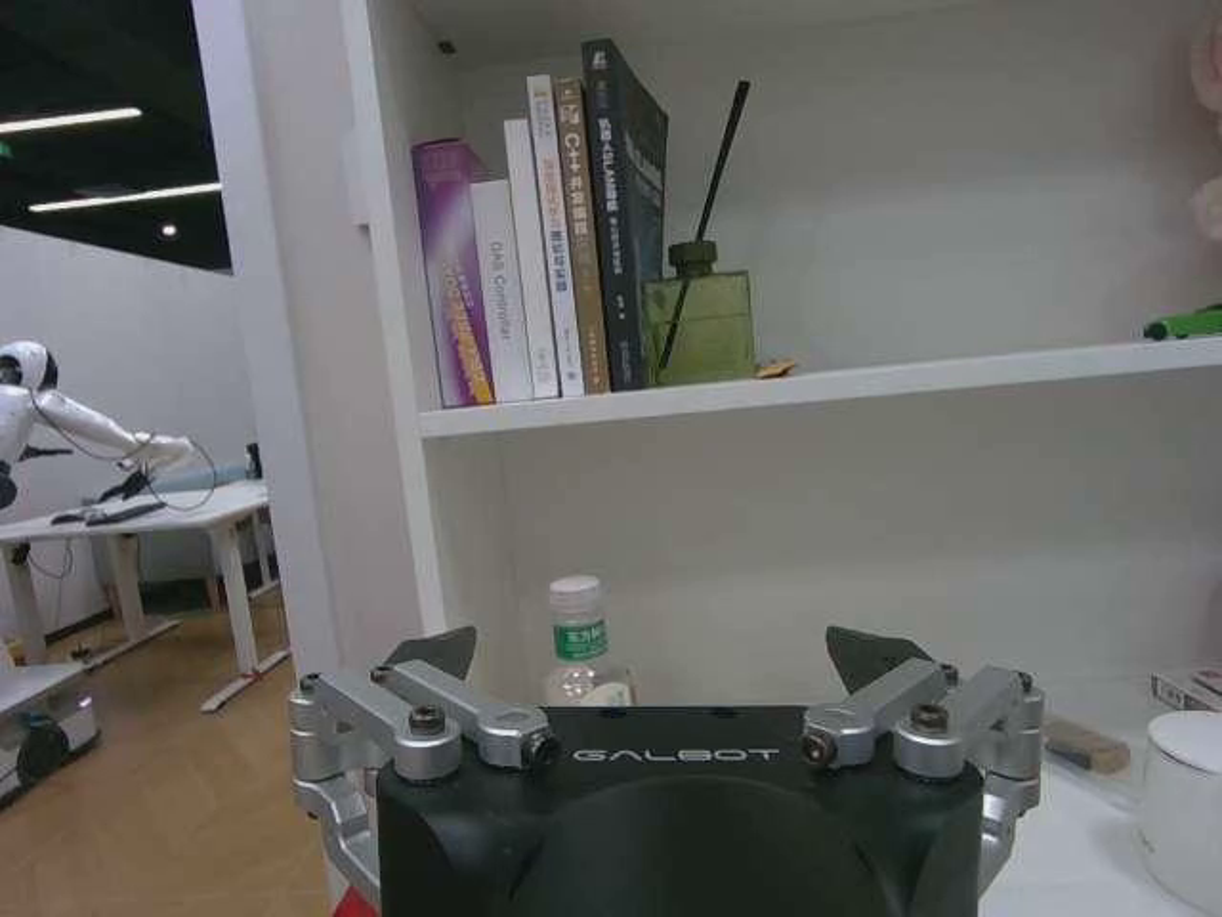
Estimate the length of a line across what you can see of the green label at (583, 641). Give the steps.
True size ≈ 3.8 cm
Opposite edges: (556, 644), (606, 639)
Size in the image = √((606 − 556)² + (644 − 639)²) = 50 px
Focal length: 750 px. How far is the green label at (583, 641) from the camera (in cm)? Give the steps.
Depth = focal length × true size / size in the image = 750 × 3.8 / 50 = 57.0 cm
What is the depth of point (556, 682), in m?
0.578
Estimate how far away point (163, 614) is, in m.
4.144
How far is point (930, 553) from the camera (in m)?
0.765
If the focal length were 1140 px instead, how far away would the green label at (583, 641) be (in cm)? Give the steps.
Depth = focal length × true size / size in the image = 1140 × 3.8 / 50 = 86.6 cm
